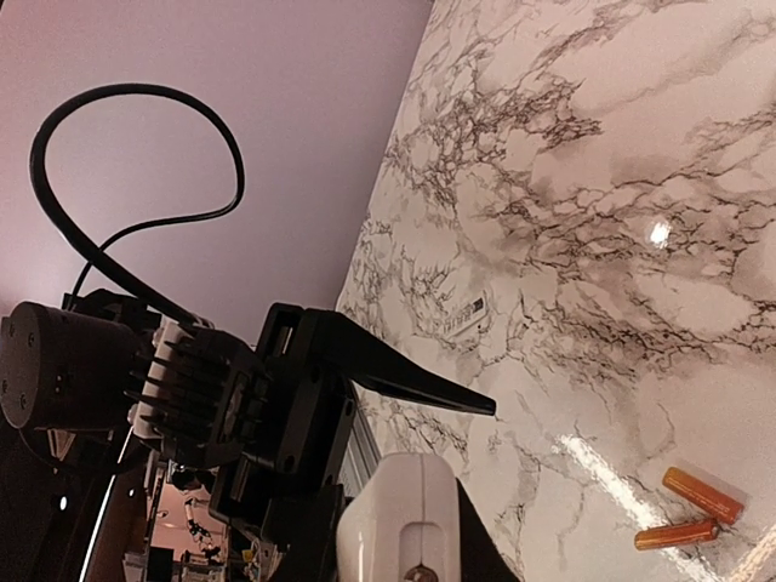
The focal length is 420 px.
The separation between the fingertips and the orange battery at (691, 484) measures 15 centimetres.
